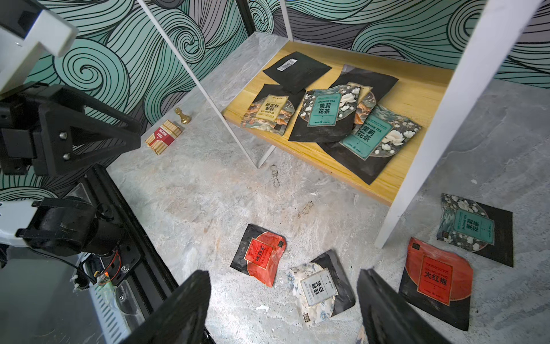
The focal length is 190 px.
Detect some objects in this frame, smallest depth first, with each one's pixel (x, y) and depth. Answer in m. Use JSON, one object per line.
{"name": "black packet", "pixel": [368, 170], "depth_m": 0.206}
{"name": "green tea packet", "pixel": [371, 145], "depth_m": 0.214}
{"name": "black packet", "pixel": [381, 84], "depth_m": 0.235}
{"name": "wooden shelf", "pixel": [419, 90], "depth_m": 0.236}
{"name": "green tea packet", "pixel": [320, 107], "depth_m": 0.253}
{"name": "red tea packet", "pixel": [437, 282], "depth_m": 0.271}
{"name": "black packet", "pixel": [501, 250], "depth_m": 0.271}
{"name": "black packet", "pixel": [345, 299], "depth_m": 0.293}
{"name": "black packet", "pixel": [296, 71], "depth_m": 0.307}
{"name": "red tea packet", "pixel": [259, 251], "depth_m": 0.353}

